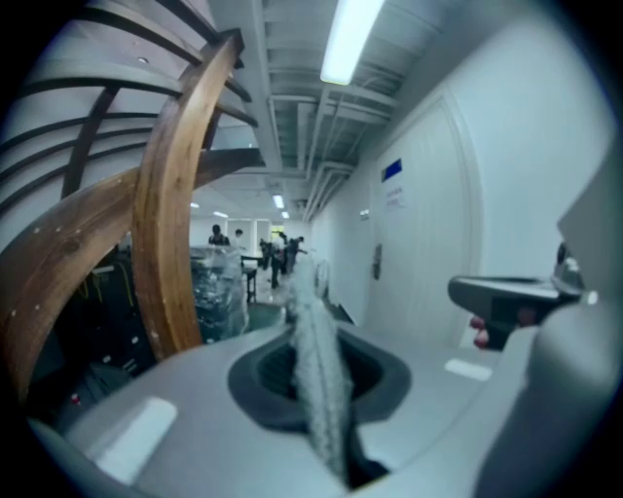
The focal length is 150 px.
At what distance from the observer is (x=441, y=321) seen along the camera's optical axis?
1.960 feet

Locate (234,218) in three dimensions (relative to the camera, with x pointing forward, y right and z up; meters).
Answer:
(4.012, -2.356, 0.921)

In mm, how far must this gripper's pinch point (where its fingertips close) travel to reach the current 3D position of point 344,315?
2324

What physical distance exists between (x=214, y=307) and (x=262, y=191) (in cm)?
305.3

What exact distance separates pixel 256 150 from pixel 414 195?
1755 millimetres

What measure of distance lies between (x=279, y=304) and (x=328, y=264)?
1550 millimetres

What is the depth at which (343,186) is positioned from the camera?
97.51 inches

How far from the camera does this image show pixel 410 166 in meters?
0.856

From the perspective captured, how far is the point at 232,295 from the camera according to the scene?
1.017m

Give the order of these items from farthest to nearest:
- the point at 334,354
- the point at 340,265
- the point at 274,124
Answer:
the point at 340,265 > the point at 274,124 > the point at 334,354

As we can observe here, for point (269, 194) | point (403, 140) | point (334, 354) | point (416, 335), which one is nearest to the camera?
point (334, 354)

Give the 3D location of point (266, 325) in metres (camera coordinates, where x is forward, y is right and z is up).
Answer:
(1.769, -0.623, -1.015)

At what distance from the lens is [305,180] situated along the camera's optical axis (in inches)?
97.41

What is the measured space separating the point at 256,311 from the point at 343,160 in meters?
2.718

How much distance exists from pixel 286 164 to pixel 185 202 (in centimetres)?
224.0

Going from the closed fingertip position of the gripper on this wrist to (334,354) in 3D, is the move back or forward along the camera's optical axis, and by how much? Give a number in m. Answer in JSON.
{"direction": "back", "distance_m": 0.036}

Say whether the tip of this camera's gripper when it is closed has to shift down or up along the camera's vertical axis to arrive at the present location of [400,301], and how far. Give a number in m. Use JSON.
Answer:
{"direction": "down", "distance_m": 0.335}

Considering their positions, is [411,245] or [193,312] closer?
[193,312]

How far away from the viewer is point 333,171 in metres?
2.024

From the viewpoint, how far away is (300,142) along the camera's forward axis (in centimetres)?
147.3

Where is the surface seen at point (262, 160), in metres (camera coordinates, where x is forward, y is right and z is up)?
(2.050, -0.805, 1.402)

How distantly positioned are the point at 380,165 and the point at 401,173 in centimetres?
36.8

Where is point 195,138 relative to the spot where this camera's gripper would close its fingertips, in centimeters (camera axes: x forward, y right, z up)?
(25.6, -43.4, 45.4)

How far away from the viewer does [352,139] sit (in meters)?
1.654

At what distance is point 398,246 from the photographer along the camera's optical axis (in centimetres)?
103.0

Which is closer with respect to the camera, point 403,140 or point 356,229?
point 403,140

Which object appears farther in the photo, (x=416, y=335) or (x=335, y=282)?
(x=335, y=282)
